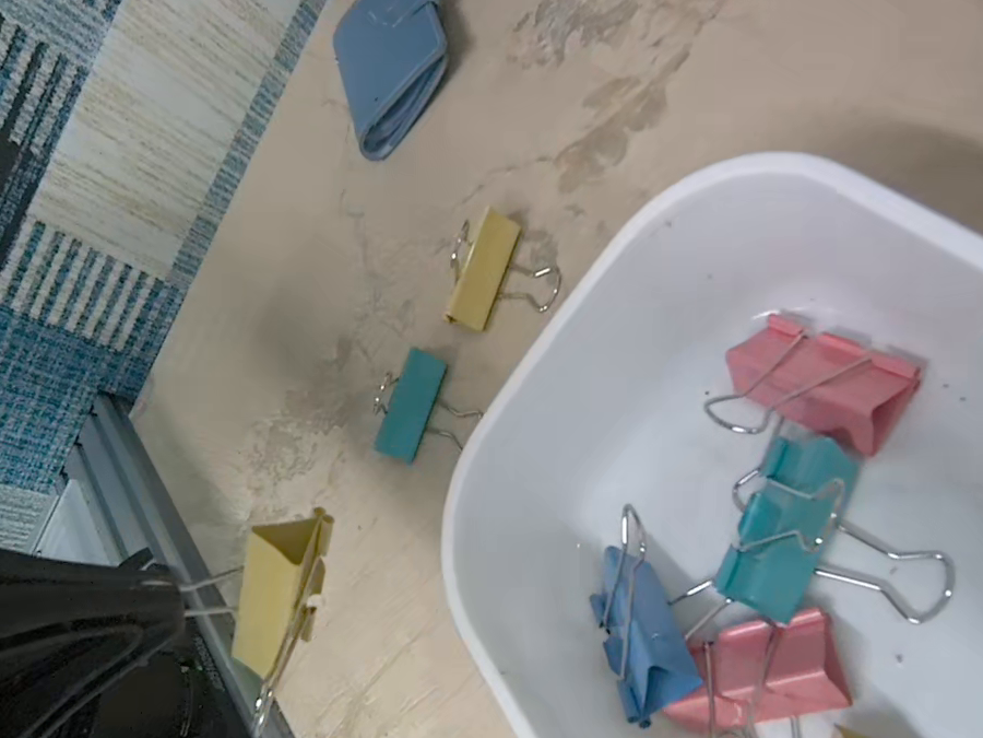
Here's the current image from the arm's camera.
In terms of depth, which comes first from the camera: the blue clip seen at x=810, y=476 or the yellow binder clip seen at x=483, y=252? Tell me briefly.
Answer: I'd say the blue clip.
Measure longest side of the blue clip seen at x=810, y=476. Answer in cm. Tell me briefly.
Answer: I'd guess 5.3 centimetres.
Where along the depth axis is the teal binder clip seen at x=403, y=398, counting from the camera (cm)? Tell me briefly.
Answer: 36.1 centimetres from the camera.
